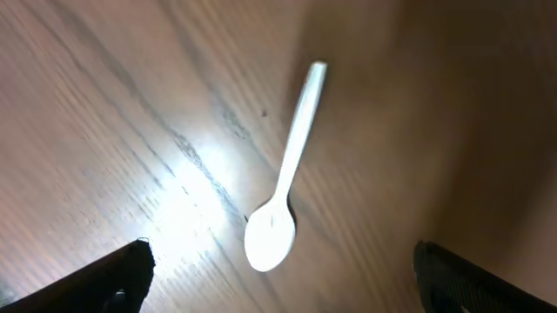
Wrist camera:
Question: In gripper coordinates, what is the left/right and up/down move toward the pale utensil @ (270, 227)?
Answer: left: 0.8 centimetres, then down: 7.4 centimetres

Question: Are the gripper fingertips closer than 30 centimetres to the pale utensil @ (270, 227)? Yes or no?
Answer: yes

